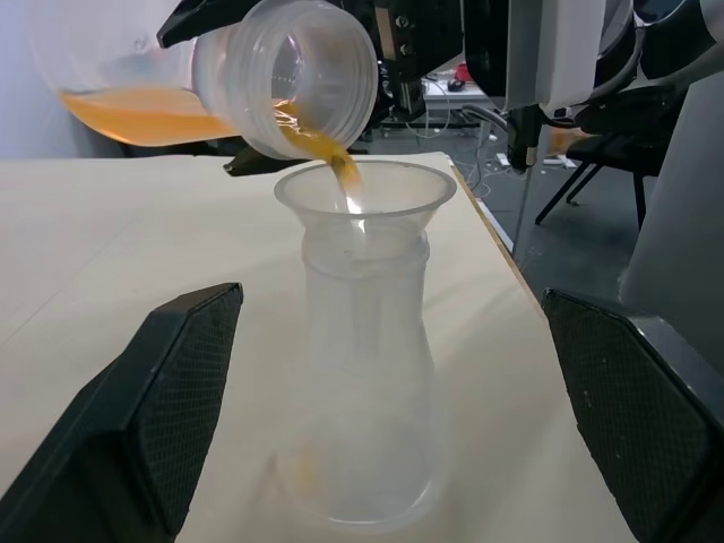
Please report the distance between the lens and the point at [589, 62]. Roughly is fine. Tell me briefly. The distance from the camera to the point at [589, 62] is 121mm.
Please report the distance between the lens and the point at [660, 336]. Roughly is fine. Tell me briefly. The distance from the camera to the point at [660, 336] is 69mm.
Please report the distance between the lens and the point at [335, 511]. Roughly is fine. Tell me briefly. The distance from the camera to the point at [335, 511] is 180mm.
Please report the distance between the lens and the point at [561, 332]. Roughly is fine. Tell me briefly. The distance from the camera to the point at [561, 332] is 94mm.
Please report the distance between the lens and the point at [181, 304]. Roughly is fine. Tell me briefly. The distance from the camera to the point at [181, 304] is 79mm.
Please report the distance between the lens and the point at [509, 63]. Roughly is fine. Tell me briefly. The distance from the camera to the point at [509, 63] is 130mm.
